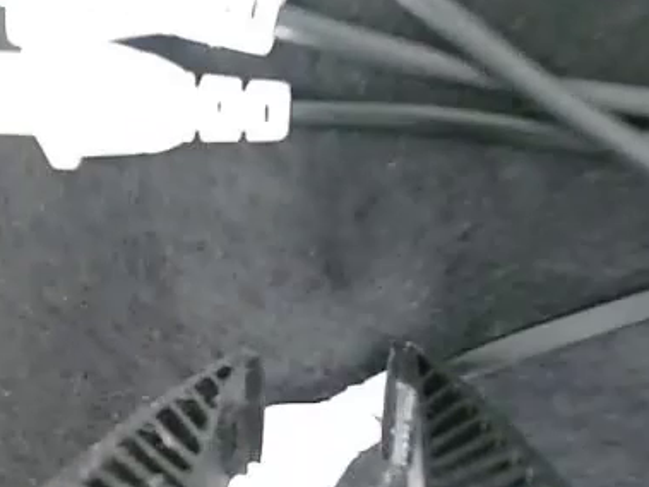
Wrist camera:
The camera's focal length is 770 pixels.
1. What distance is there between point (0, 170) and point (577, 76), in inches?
I get 3.8 in.
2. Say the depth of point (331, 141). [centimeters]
12.3 cm, roughly.
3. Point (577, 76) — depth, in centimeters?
Its depth is about 11.4 cm.
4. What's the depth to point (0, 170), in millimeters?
Looks like 135 mm.
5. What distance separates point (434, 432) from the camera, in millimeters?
Roughly 108 mm from the viewpoint.
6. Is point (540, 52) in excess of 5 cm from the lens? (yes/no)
yes
